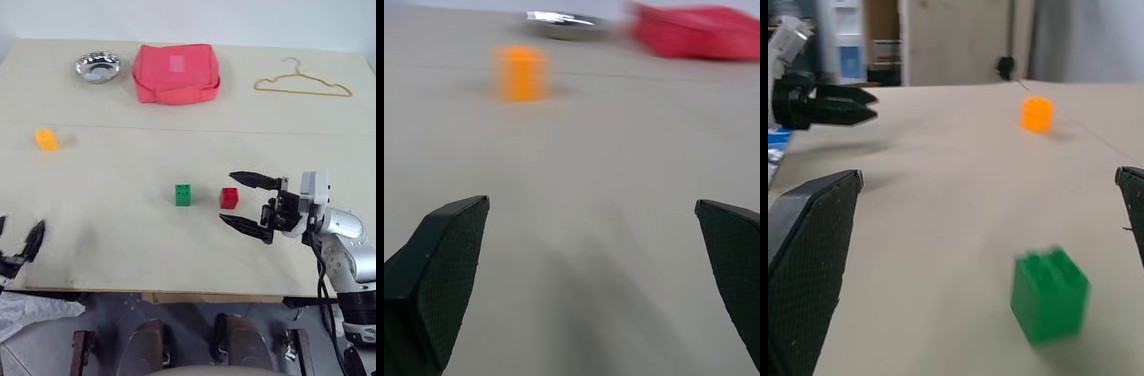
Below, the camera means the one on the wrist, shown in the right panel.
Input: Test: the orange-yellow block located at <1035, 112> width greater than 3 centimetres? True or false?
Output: true
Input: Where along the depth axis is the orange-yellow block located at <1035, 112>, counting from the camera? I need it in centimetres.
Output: 52.9 centimetres
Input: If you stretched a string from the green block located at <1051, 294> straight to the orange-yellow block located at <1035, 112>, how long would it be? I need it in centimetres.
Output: 35.6 centimetres
